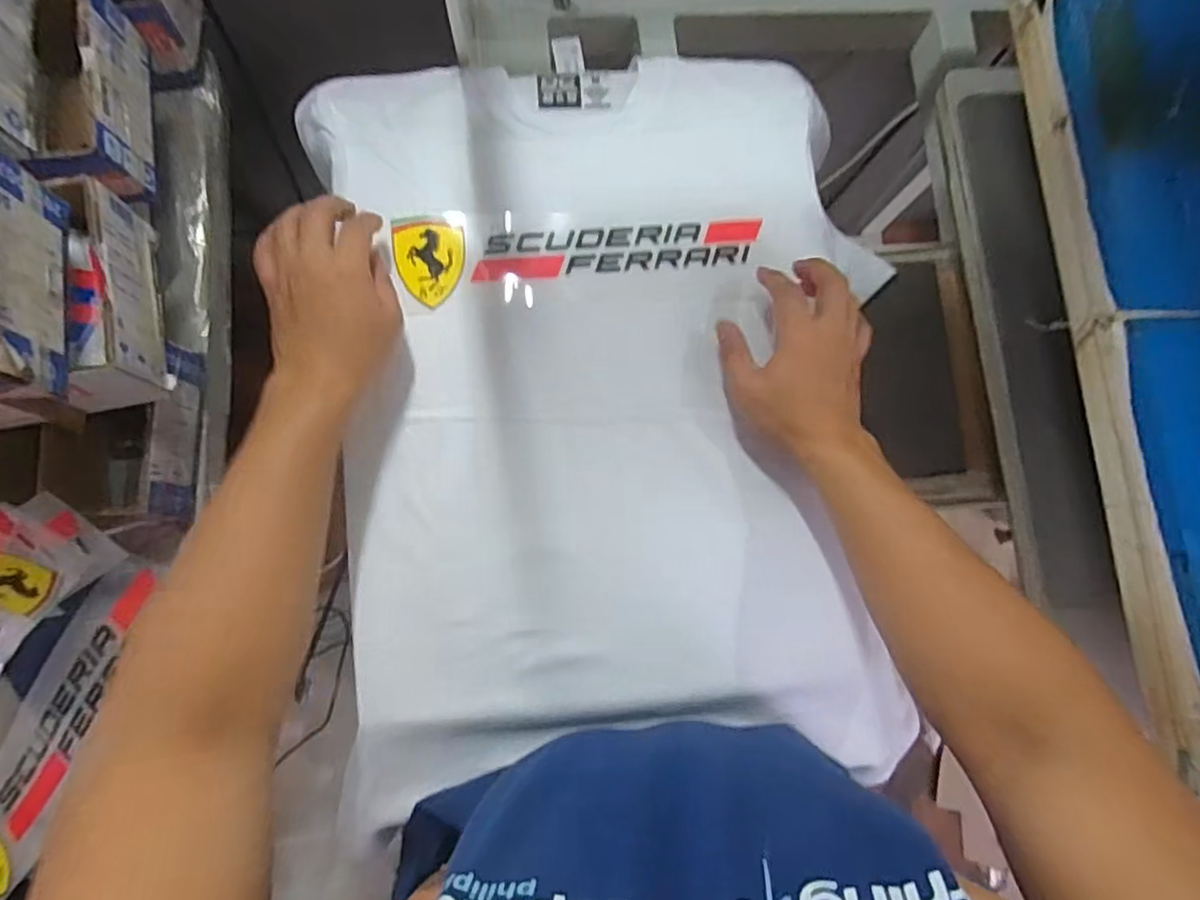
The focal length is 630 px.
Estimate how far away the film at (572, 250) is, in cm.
53.5
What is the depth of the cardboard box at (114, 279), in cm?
50.7
